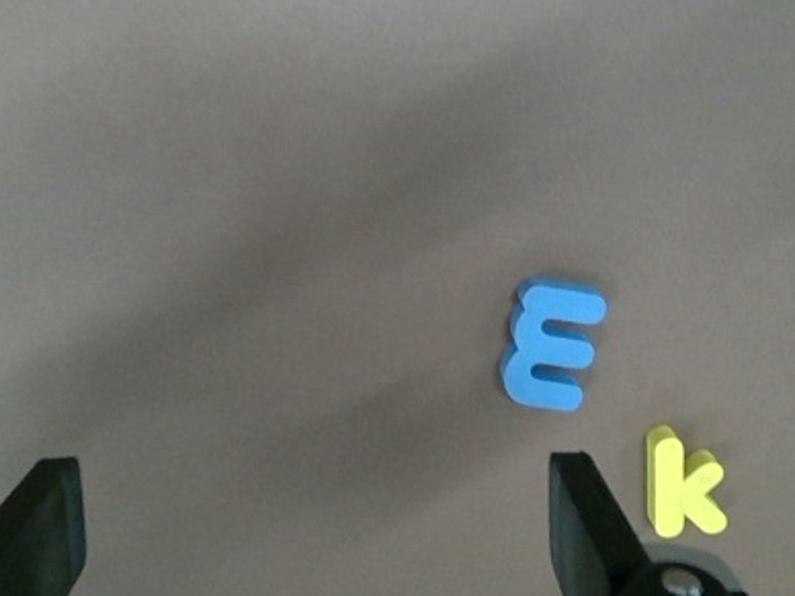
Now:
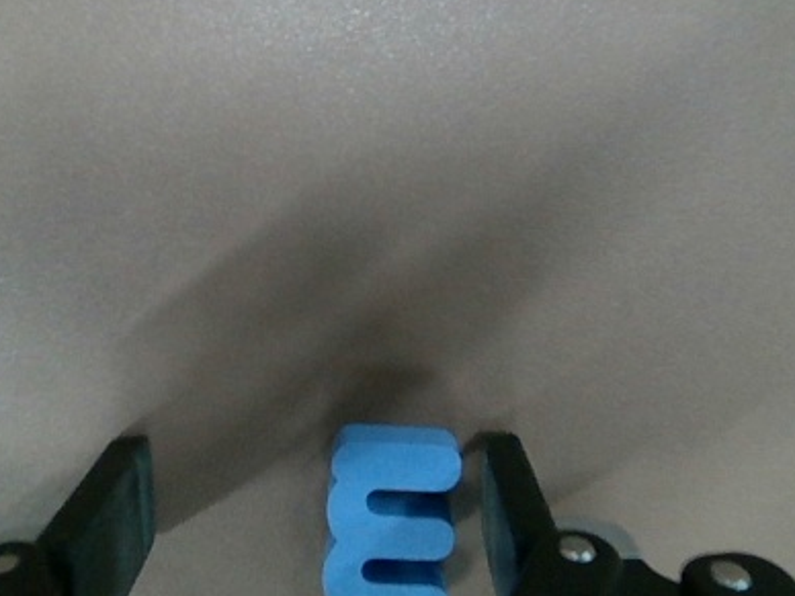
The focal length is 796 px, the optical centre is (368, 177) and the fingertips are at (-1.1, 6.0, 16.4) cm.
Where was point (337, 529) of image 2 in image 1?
[519, 341]
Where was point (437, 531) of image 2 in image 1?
[584, 350]
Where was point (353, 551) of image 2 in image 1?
[527, 357]
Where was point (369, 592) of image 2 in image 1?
[533, 385]
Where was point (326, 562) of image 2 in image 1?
[509, 362]
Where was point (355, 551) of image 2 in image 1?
[528, 357]
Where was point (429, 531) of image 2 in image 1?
[578, 349]
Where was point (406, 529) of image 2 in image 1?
[564, 346]
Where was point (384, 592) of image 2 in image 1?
[543, 386]
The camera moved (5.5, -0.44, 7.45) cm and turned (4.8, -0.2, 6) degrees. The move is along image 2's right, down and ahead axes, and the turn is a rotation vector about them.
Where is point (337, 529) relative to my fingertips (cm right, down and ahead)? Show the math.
In image 1: (519, 341)
Lens distortion: small
With the camera's turn undone = (519, 341) rotated by (-4.8, 0.2, -6) degrees = (545, 395)
Disparity in x = 545 − 337 = 208 px
Pixels from centre = 545 − 368 = 177 px
Depth = (focal length × move right − pixels from centre × move ahead) / disparity = (796 × 5.5 − 177 × 7.45) / 208 = (4378 − 1318.65) / 208 = 3059.35 / 208 = 14.7 cm
Right of the camera = (x − centre x) × depth / focal length = (337 − 368) × 14.7 / 796 = -0.6 cm
Down from the camera = (y − centre y) × depth / focal length = (529 − 177) × 14.7 / 796 = 6.5 cm
Offset = (right, down, depth) − fingertips = (-0.6, 6.5, 14.7) − (-1.1, 6.0, 16.4) = (0.5, 0.5, -1.7) cm
Between the fingers? yes
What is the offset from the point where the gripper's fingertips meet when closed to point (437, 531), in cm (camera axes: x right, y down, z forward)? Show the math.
In image 1: (584, 350)
Lens distortion: small
With the camera's turn undone = (584, 350) rotated by (-4.8, 0.2, -6) degrees = (612, 397)
Disparity in x = 612 − 437 = 175 px
Pixels from centre = 612 − 368 = 244 px
Depth = (focal length × move right − pixels from centre × move ahead) / disparity = (796 × 5.5 − 244 × 7.45) / 175 = (4378 − 1817.8) / 175 = 2560.2 / 175 = 14.6 cm
Right of the camera = (x − centre x) × depth / focal length = (437 − 368) × 14.6 / 796 = 1.3 cm
Down from the camera = (y − centre y) × depth / focal length = (531 − 177) × 14.6 / 796 = 6.5 cm
Offset = (right, down, depth) − fingertips = (1.3, 6.5, 14.6) − (-1.1, 6.0, 16.4) = (2.4, 0.5, -1.8) cm
Between the fingers? maybe
